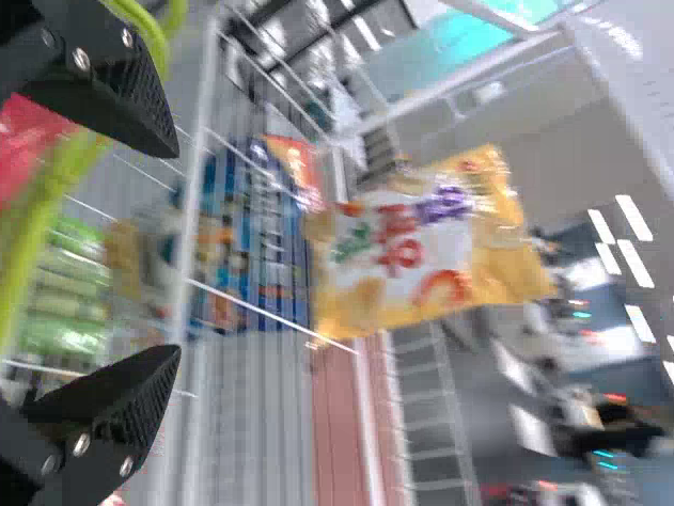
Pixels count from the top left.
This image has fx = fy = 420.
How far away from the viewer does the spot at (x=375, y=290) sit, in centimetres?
41.3 centimetres
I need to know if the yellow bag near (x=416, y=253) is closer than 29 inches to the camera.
yes
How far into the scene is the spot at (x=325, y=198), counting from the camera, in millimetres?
604 millimetres
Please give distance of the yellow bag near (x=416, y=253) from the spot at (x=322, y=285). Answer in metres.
0.104 metres
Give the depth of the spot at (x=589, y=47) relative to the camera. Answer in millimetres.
472 millimetres
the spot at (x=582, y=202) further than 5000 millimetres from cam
no
